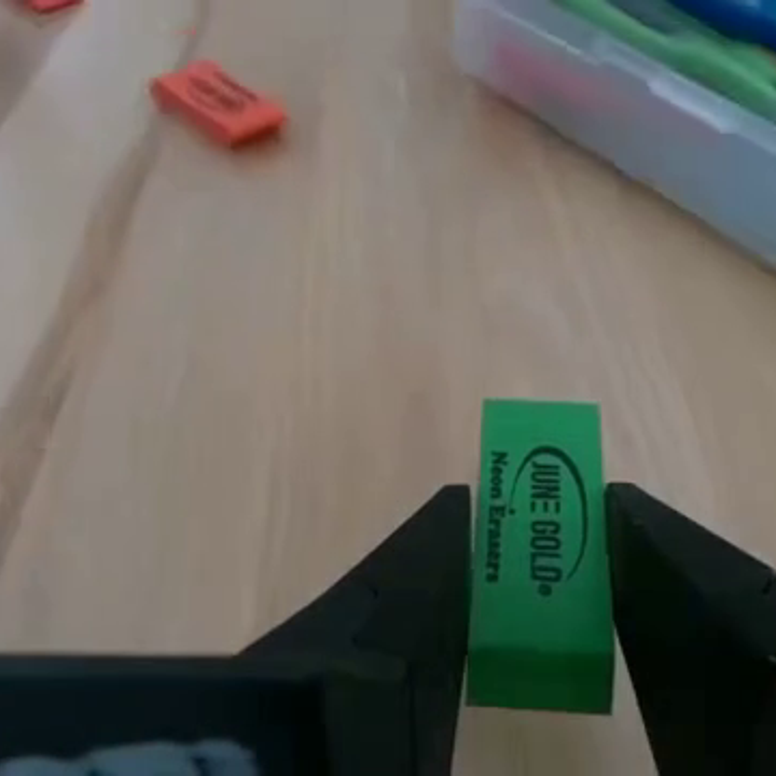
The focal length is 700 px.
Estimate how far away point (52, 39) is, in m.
0.242
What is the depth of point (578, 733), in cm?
11.6
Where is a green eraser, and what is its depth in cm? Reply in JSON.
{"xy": [542, 658], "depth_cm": 9.2}
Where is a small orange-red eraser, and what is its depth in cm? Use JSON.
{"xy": [197, 93], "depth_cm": 21.7}
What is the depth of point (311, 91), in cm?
23.6
